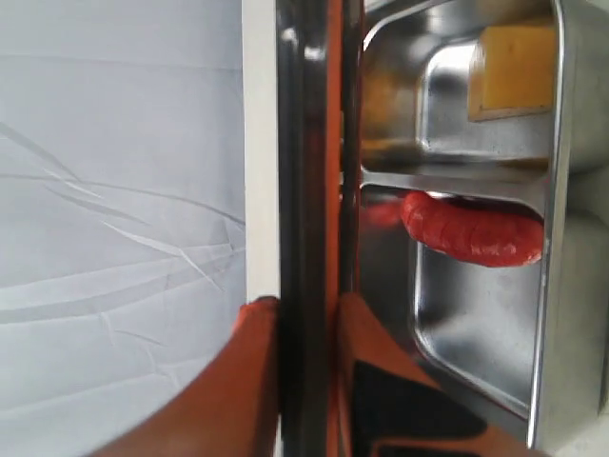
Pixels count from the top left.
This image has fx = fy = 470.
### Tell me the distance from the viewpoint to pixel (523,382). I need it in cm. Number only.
24.7

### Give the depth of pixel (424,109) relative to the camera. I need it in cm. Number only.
30.1

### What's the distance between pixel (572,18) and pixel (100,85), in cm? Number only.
55.5

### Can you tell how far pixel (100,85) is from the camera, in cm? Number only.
58.9

